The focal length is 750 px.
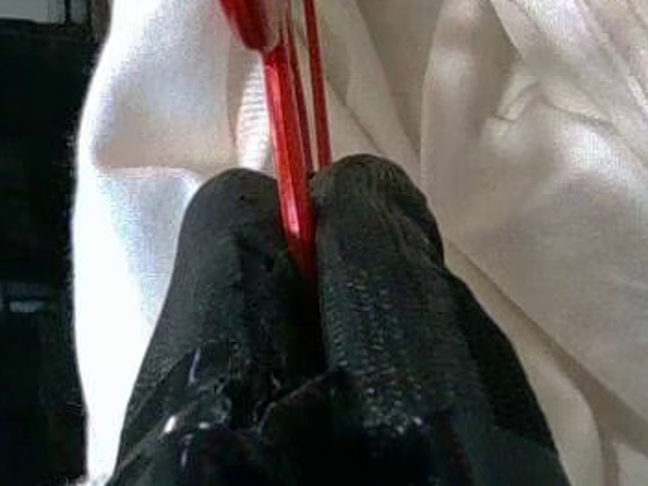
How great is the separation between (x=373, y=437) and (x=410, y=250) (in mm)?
18

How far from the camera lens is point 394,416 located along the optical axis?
6.0 cm

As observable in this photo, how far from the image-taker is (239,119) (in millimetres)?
128

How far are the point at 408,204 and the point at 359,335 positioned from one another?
16 millimetres

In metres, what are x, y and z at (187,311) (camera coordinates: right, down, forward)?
(-0.013, 0.006, 0.070)

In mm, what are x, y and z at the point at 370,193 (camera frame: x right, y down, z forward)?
(5, -5, 76)

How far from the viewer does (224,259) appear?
0.240ft

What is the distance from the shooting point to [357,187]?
7.7 cm

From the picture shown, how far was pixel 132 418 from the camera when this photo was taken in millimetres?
65

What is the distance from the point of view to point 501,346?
0.07 metres

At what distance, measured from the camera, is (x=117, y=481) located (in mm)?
63

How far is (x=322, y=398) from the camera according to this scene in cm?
6.4

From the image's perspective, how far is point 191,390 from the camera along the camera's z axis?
0.202ft

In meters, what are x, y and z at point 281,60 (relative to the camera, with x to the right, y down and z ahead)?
(-0.005, -0.019, 0.077)
